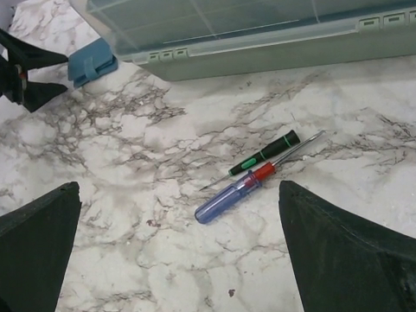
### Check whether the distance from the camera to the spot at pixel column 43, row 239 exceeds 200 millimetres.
No

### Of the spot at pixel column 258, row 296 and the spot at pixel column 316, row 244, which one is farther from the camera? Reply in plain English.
Of the pair the spot at pixel column 316, row 244 and the spot at pixel column 258, row 296, the one farther out is the spot at pixel column 258, row 296.

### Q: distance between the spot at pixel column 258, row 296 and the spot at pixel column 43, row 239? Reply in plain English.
As the crow flies, the spot at pixel column 258, row 296 to the spot at pixel column 43, row 239 is 342 millimetres.

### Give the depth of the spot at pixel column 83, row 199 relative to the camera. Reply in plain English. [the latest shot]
The spot at pixel column 83, row 199 has a depth from the camera of 557 millimetres.

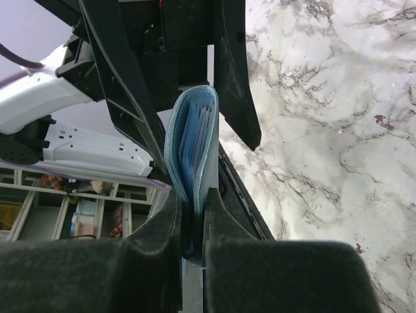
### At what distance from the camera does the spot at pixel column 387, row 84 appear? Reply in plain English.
In camera coordinates, the spot at pixel column 387, row 84 has a depth of 260 millimetres.

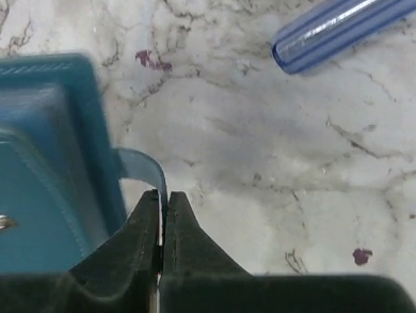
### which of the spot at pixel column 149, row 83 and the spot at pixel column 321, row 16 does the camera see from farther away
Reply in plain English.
When the spot at pixel column 149, row 83 and the spot at pixel column 321, row 16 are compared by camera distance, the farther is the spot at pixel column 149, row 83.

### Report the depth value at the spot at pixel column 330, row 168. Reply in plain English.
The distance from the camera to the spot at pixel column 330, row 168 comes out to 196 millimetres.

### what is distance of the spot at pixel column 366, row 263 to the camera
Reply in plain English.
Judging by eye, the spot at pixel column 366, row 263 is 198 millimetres from the camera.

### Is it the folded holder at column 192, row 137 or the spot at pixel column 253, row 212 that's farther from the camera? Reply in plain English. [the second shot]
Comparing how far the folded holder at column 192, row 137 and the spot at pixel column 253, row 212 are from the camera, the farther is the spot at pixel column 253, row 212.

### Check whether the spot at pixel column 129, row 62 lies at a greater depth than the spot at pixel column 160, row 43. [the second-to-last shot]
No

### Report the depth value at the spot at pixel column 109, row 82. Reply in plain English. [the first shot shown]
Along the camera's viewing axis, the spot at pixel column 109, row 82 is 603 millimetres out.

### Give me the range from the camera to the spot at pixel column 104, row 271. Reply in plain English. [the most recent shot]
The distance from the camera to the spot at pixel column 104, row 271 comes out to 79 millimetres.

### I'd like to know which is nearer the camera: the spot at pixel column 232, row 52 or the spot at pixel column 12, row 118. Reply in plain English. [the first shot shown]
Out of the spot at pixel column 232, row 52 and the spot at pixel column 12, row 118, closest to the camera is the spot at pixel column 232, row 52.

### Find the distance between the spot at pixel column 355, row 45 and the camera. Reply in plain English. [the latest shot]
The camera depth at the spot at pixel column 355, row 45 is 178 millimetres.

